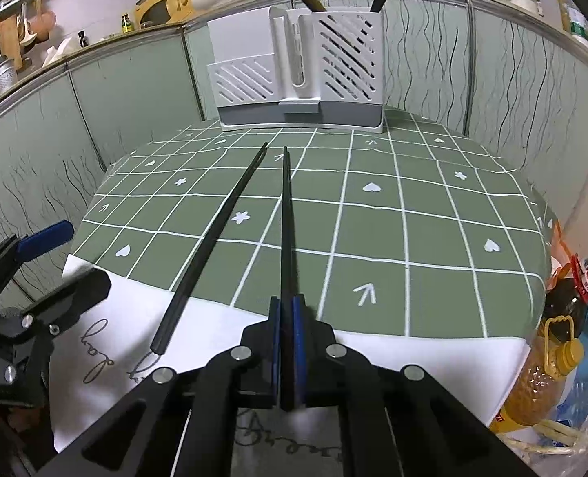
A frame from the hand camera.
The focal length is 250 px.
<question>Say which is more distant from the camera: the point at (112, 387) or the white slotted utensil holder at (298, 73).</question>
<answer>the white slotted utensil holder at (298, 73)</answer>
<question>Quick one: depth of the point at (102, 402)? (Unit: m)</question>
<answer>~0.086 meters</answer>
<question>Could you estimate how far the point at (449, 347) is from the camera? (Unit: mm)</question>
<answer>~102 millimeters</answer>
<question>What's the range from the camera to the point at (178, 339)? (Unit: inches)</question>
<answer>~4.8 inches</answer>
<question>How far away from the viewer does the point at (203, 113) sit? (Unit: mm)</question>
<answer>~862 millimeters</answer>
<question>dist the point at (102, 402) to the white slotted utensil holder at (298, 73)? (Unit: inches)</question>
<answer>~14.8 inches</answer>
